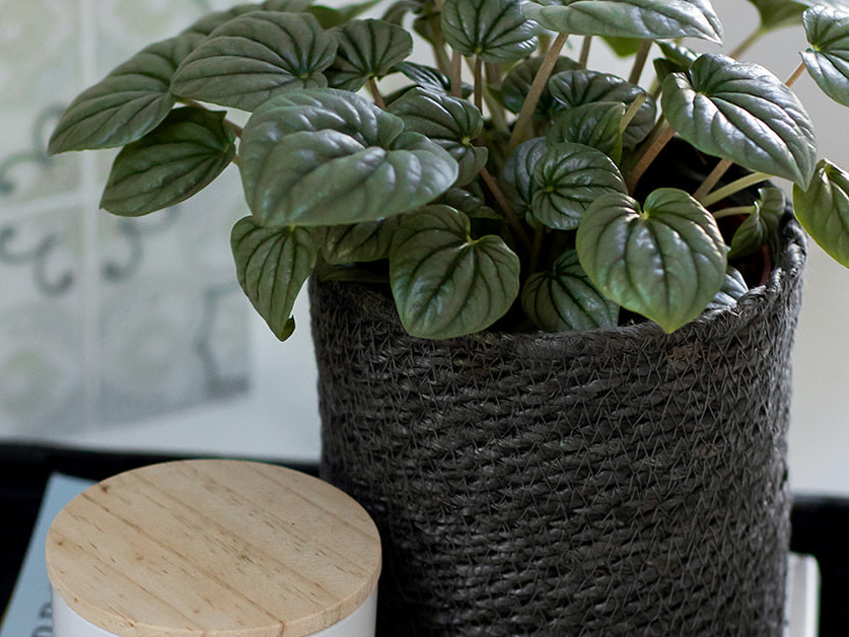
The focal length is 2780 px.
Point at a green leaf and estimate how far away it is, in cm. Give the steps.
Pixel: (337, 160)
Edge pixels: (240, 154), (456, 170)
Span in pixels = sqrt((456 - 240)^2 + (170 - 154)^2) = 217 px
True span: about 5.9 cm
Depth = focal length * true span / span in pixels = 2780 * 5.9 / 217 = 75.6 cm
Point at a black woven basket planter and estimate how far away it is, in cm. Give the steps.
Pixel: (570, 513)
Edge pixels: (322, 440), (780, 576)
Span in pixels = sqrt((780 - 322)^2 + (576 - 440)^2) = 478 px
True span: about 14.8 cm
Depth = focal length * true span / span in pixels = 2780 * 14.8 / 478 = 86.1 cm
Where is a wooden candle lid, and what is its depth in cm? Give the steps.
Pixel: (212, 555)
Edge pixels: (46, 555), (377, 555)
Span in pixels = 377 - 46 = 331 px
True span: about 10.1 cm
Depth = focal length * true span / span in pixels = 2780 * 10.1 / 331 = 84.8 cm
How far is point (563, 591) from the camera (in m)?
0.860
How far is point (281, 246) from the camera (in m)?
0.809
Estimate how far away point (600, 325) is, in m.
0.823
